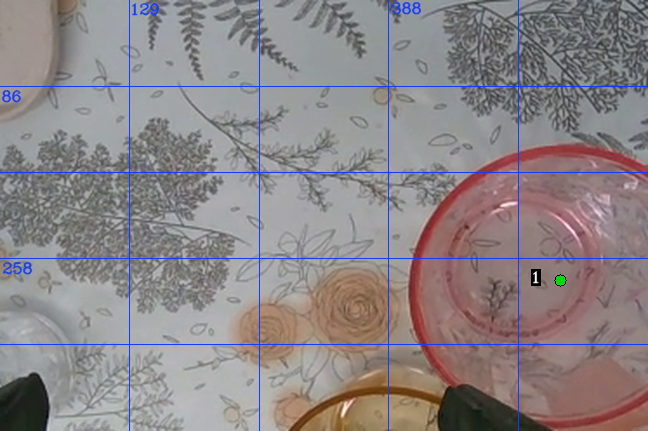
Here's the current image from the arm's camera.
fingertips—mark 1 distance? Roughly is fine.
approx. 0.19 m
